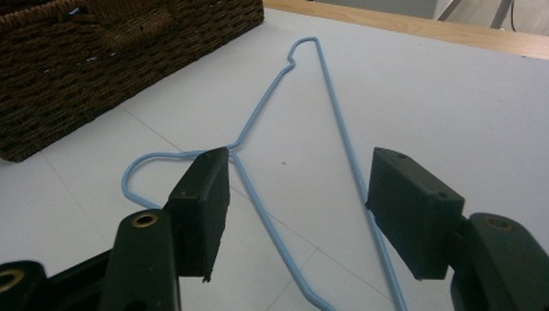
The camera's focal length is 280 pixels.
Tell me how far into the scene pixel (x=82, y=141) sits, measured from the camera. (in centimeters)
Approximately 29.4 centimeters

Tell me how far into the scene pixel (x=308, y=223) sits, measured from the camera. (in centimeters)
Approximately 19.6 centimeters

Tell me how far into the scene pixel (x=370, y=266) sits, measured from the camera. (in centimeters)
Approximately 17.1 centimeters

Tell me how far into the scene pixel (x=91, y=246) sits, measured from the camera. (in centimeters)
Approximately 20.7 centimeters

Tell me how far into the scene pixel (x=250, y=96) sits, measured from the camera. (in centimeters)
Approximately 30.9 centimeters

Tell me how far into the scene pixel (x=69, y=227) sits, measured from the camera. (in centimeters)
Approximately 22.1 centimeters

